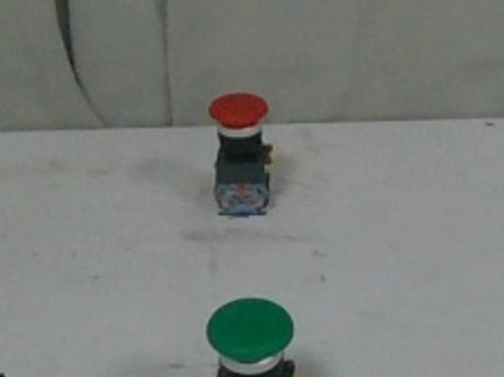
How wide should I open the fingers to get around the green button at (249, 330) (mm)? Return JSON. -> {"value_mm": 38}
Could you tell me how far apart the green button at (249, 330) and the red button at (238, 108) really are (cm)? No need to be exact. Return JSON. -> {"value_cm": 21}
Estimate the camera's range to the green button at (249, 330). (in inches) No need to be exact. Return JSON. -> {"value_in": 16}
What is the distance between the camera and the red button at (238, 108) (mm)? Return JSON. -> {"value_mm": 572}
